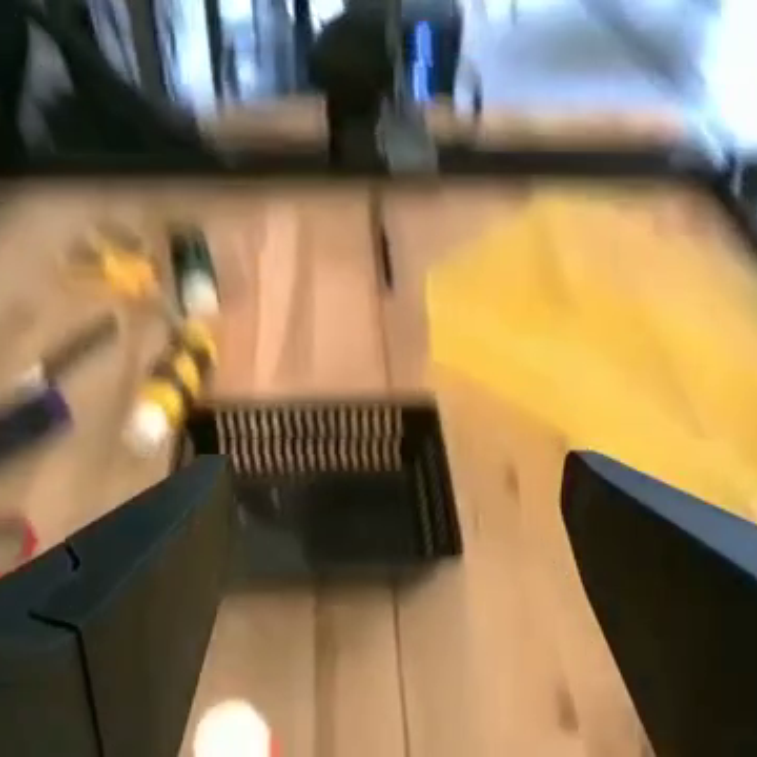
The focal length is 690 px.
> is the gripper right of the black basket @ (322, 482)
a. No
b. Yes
b
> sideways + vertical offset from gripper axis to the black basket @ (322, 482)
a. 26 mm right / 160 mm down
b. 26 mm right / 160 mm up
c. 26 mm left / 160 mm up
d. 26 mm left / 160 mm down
d
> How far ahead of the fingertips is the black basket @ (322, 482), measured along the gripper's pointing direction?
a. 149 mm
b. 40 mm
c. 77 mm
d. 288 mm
d
